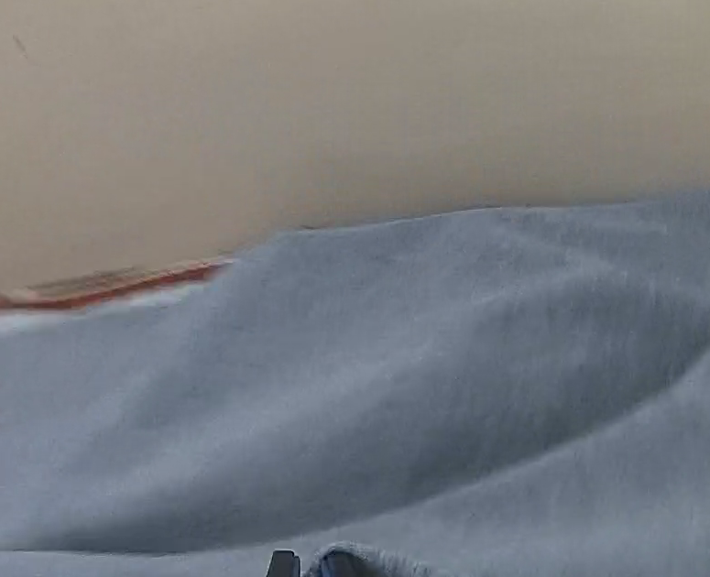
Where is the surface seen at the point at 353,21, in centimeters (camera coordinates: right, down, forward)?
(0.1, -13.0, 31.1)

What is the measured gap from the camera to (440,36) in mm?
314

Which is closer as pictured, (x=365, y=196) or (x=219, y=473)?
(x=219, y=473)

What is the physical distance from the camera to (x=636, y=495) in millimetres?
195

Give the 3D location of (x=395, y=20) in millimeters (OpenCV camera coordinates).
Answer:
(21, -130, 310)

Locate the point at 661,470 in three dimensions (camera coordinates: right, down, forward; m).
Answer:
(0.101, 0.055, 0.200)

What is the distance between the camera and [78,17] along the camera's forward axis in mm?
311

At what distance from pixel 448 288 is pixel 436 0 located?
0.14 m

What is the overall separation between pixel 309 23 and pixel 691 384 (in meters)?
0.23

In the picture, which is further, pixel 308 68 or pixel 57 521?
pixel 308 68

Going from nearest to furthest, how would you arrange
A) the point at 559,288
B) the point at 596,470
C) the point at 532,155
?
the point at 596,470 < the point at 559,288 < the point at 532,155

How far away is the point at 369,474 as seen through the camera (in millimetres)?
229

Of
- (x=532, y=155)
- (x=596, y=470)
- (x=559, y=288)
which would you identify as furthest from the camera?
(x=532, y=155)

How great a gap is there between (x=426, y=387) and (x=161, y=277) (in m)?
0.22

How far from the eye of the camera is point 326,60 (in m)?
0.33

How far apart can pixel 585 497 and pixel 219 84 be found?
25.9cm

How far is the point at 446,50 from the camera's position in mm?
318

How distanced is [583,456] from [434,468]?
52 mm

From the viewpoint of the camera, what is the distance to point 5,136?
352mm

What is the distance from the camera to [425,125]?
343 mm

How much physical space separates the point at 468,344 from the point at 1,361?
0.882ft

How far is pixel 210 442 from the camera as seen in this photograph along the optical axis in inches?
9.87

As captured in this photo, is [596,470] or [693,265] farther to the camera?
[693,265]
